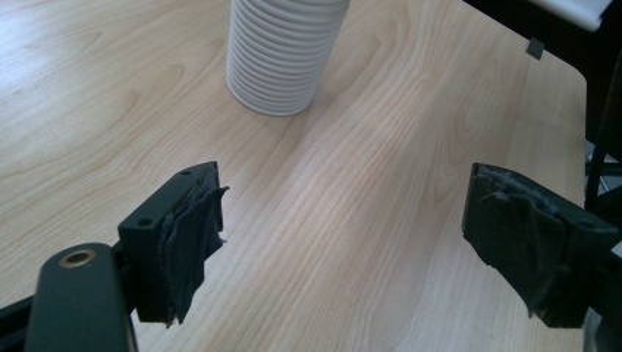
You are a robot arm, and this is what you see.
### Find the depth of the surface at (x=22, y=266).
approximately 0.154 m

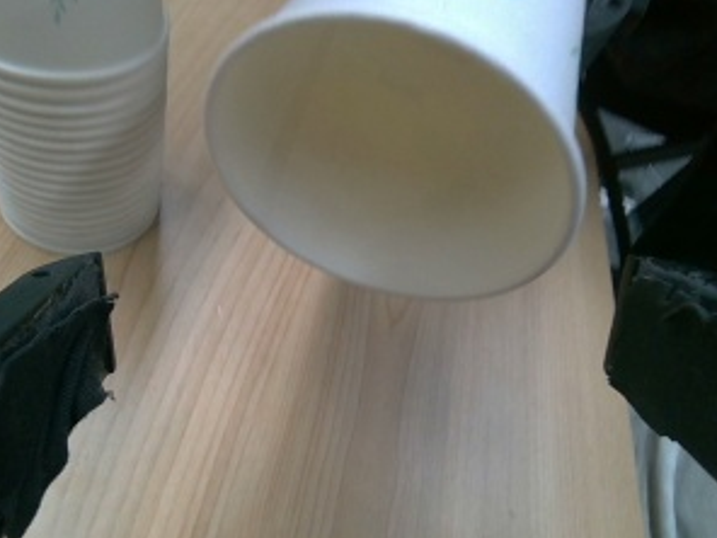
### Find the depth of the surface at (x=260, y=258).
approximately 0.254 m

